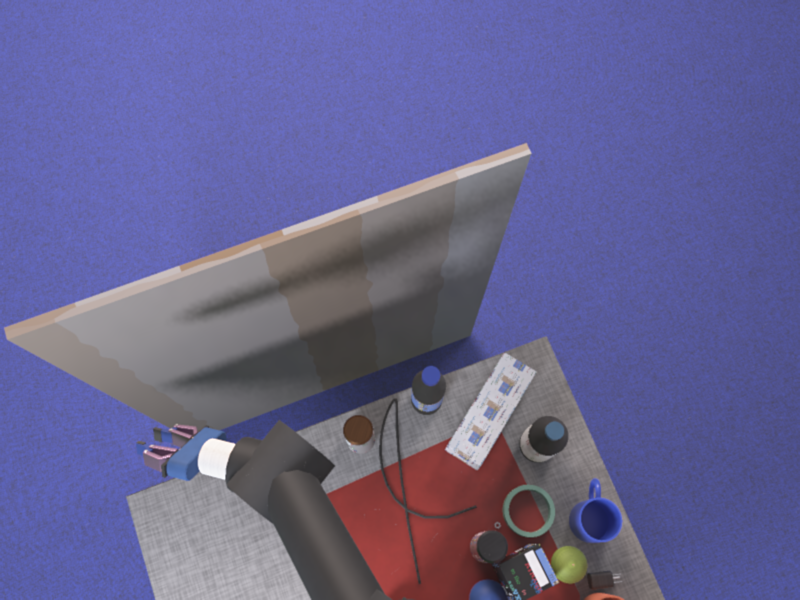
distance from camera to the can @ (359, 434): 1.4 meters
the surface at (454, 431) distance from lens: 1.6 meters
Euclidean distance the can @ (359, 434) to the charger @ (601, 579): 0.5 meters
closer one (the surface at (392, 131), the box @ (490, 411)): The box @ (490, 411)
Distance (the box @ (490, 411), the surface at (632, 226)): 1.3 meters
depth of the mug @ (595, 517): 1.5 meters
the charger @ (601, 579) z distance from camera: 1.5 meters
